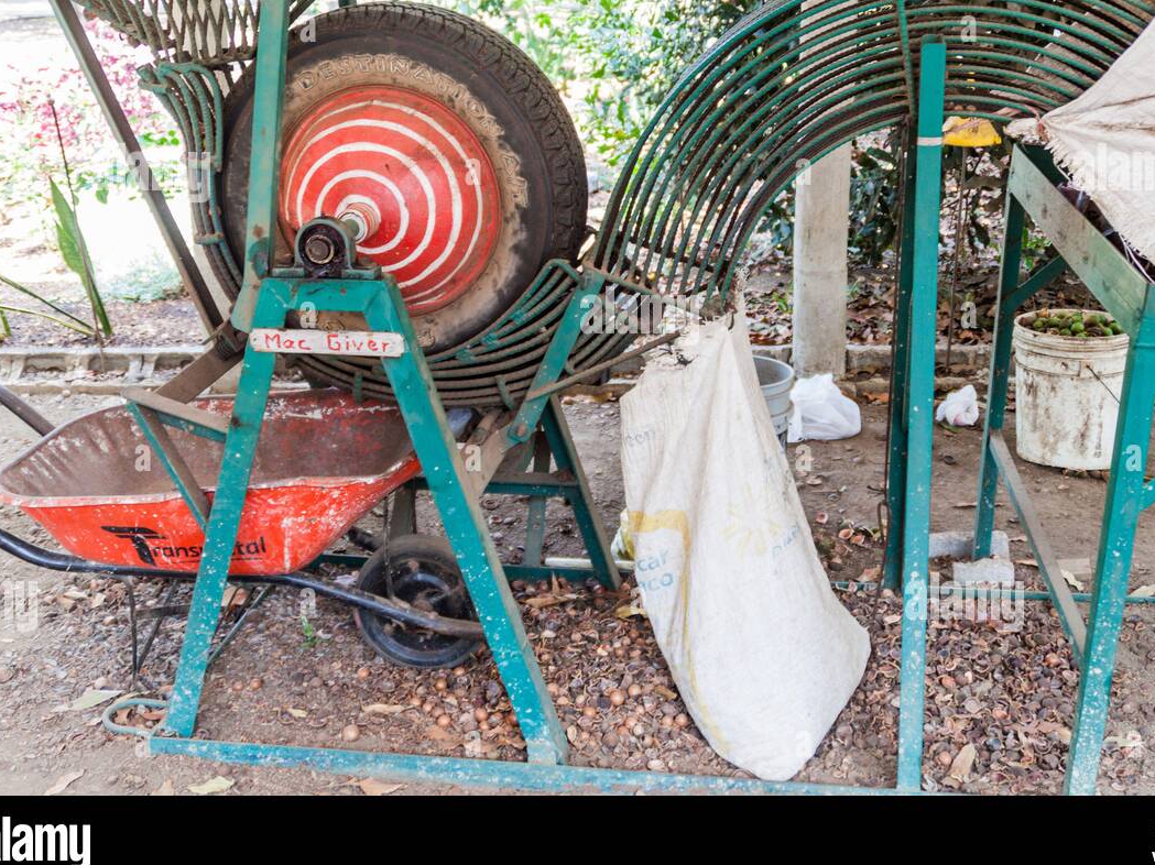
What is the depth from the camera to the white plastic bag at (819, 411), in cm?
504.7
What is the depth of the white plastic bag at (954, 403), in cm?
512.9
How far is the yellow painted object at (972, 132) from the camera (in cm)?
467.6
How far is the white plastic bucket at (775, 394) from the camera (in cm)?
433.2
